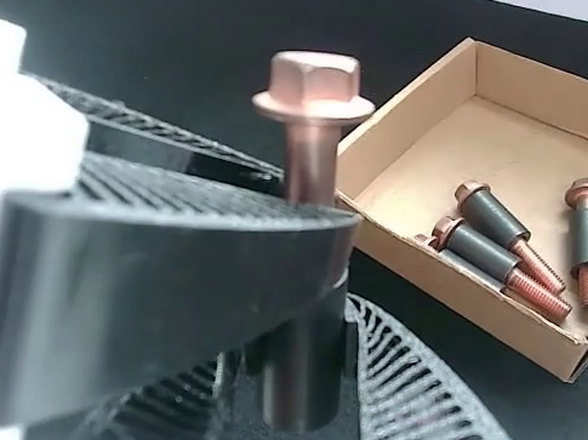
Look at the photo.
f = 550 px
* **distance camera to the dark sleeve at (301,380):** 12.1 cm.
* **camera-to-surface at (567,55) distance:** 38.8 cm.
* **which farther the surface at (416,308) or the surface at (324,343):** The surface at (416,308).
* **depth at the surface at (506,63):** 33.7 cm.
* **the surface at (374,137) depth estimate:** 31.4 cm.
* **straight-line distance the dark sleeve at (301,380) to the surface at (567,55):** 36.4 cm.
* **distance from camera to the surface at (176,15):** 49.7 cm.
